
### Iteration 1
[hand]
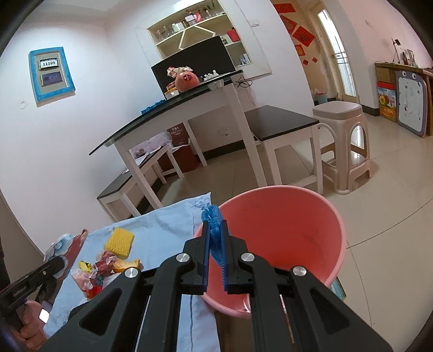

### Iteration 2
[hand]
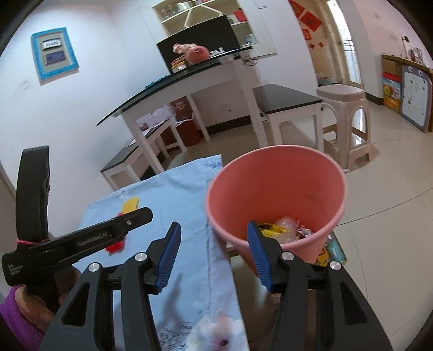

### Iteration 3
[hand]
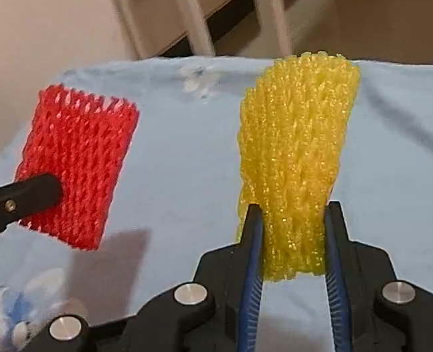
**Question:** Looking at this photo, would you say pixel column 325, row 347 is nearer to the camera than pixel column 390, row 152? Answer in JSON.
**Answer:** {"answer": true}

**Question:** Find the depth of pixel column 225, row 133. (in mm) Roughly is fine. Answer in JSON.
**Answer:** {"answer_mm": 362}

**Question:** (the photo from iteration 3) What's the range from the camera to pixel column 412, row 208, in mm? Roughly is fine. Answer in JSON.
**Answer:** {"answer_mm": 247}

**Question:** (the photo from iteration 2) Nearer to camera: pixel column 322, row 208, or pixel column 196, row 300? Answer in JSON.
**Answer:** {"answer": "pixel column 196, row 300"}

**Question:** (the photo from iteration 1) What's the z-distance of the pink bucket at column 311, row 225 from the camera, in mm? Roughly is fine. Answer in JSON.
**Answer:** {"answer_mm": 256}

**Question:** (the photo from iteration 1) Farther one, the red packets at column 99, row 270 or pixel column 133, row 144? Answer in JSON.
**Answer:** {"answer": "pixel column 133, row 144"}

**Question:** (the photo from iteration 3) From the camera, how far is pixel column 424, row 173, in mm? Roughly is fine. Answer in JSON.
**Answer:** {"answer_mm": 261}

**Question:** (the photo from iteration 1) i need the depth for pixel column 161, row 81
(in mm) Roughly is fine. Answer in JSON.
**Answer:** {"answer_mm": 1331}

